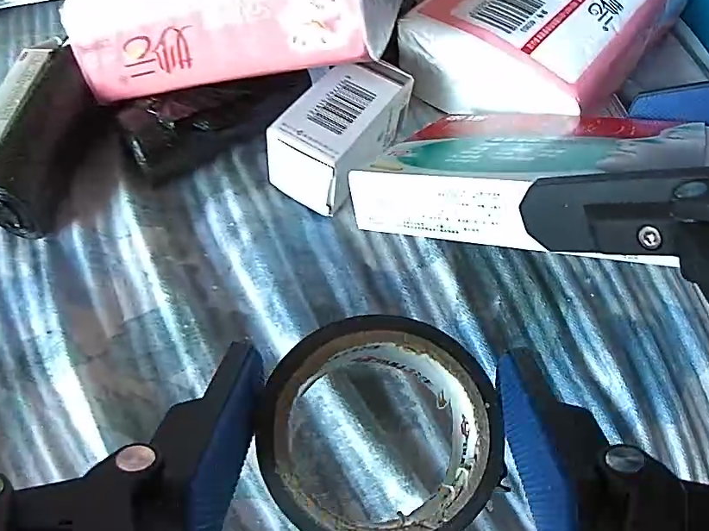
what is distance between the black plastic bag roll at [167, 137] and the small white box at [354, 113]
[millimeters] Close to 70 mm.
